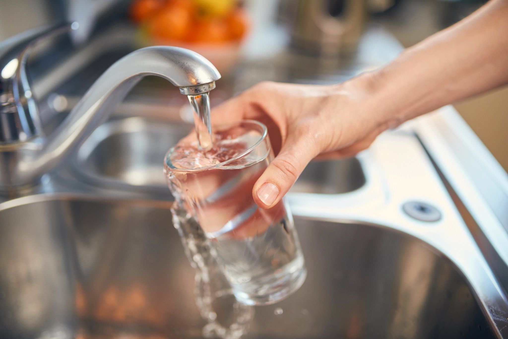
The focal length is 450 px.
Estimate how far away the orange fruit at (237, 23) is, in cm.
106.4
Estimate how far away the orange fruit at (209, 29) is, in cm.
103.6
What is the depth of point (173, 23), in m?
1.023
